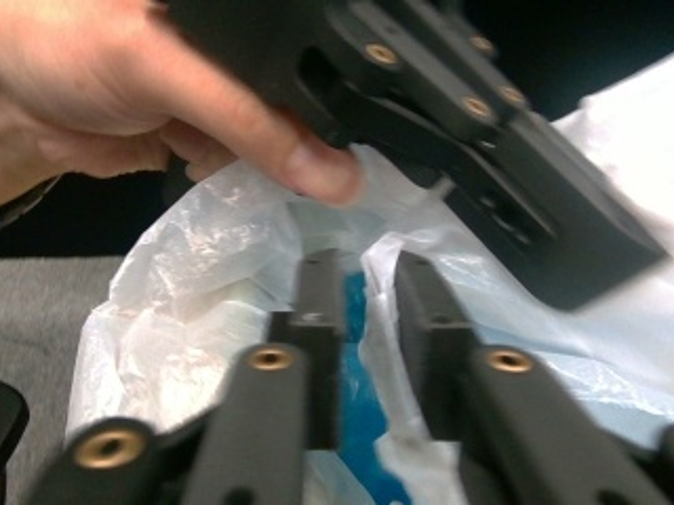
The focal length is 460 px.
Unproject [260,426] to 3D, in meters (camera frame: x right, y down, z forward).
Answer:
(-0.012, 0.027, 0.070)

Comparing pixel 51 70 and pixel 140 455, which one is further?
pixel 51 70

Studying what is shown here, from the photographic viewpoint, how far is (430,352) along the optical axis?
9.3cm

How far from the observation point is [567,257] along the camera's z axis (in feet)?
0.254

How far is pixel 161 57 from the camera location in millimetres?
84

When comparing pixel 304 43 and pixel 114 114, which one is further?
pixel 114 114

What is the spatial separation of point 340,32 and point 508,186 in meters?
0.037

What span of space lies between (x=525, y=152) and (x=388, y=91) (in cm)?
2.4

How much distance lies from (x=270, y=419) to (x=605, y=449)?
0.048 m

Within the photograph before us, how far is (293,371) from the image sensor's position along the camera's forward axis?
0.271 feet

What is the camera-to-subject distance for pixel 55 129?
13.7cm

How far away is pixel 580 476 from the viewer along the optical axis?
61 mm

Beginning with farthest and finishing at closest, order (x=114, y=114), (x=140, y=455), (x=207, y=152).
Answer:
(x=207, y=152)
(x=114, y=114)
(x=140, y=455)

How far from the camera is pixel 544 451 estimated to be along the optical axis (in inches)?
2.54

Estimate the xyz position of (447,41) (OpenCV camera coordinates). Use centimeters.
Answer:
(2.1, -4.1, 8.9)

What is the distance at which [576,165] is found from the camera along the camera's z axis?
7.7 cm

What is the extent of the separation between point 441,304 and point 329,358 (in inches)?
1.09

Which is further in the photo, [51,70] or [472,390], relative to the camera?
[51,70]

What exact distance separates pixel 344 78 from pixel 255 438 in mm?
56

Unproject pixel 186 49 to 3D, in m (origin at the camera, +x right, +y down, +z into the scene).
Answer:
(-0.028, -0.038, 0.083)

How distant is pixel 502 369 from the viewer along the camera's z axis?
82mm

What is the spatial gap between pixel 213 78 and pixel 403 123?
3.6 cm

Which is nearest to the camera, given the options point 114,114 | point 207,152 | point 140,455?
point 140,455
